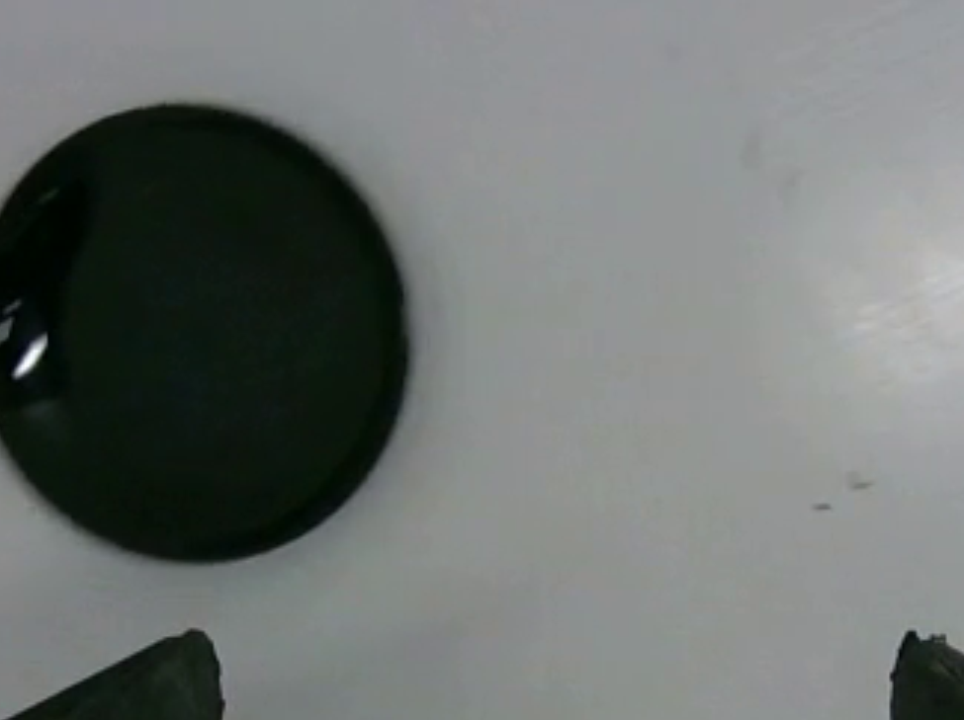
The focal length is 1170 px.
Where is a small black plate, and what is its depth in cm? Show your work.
Position in the image: (188, 288)
Opposite edges: (191, 108), (191, 558)
Size in pixels = 558 − 108 = 450 px
Actual size ≈ 14.8 cm
Distance from the camera = focal length × actual size ÷ size in pixels = 1170 × 14.8 ÷ 450 = 38.5 cm
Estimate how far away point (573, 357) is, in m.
0.39
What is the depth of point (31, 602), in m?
0.41
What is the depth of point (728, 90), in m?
0.38
